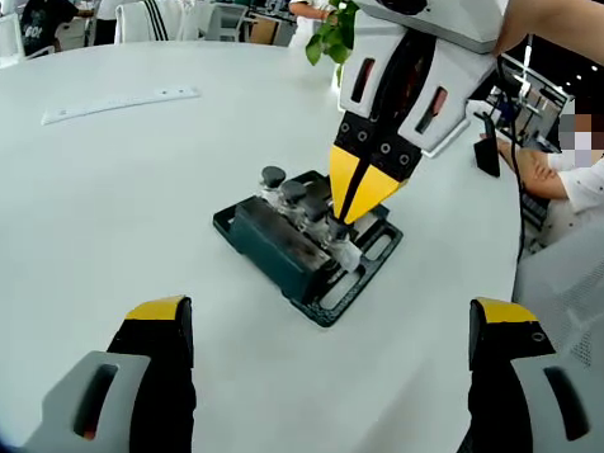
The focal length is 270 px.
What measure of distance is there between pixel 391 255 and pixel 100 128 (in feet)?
1.325

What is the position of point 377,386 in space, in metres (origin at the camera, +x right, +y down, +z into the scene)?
(0.049, 0.115, 0.160)

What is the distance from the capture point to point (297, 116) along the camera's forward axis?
459 mm

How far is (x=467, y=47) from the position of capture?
8.4cm

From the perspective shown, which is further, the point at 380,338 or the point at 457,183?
the point at 457,183

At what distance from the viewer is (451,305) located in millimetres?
229

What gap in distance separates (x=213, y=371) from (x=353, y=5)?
741 mm

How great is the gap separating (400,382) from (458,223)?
262 mm

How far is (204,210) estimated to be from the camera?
24.0cm

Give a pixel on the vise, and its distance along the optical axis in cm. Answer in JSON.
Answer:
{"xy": [306, 242], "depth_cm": 18.6}

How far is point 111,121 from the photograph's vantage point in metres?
0.296

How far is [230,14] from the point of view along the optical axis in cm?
220.1

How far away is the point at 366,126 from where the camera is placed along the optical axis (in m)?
0.141

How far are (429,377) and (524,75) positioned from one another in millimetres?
5896

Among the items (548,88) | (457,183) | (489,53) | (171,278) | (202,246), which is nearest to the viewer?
(489,53)

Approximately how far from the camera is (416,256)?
269 mm

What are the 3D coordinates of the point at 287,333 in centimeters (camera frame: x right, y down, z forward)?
(-1.1, 7.5, 17.9)
